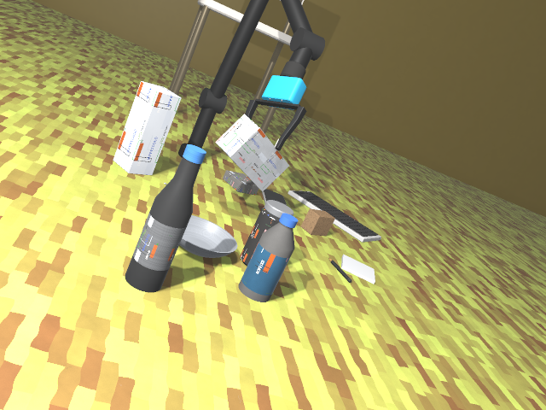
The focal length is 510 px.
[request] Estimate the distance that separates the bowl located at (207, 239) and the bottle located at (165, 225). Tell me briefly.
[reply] Estimated: 12.0 inches.
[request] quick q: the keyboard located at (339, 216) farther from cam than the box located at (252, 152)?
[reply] yes
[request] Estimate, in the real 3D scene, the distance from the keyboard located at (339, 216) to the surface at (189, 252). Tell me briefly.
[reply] roughly 29.9 inches
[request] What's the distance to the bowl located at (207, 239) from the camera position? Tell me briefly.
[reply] Estimated at 41.0 inches.
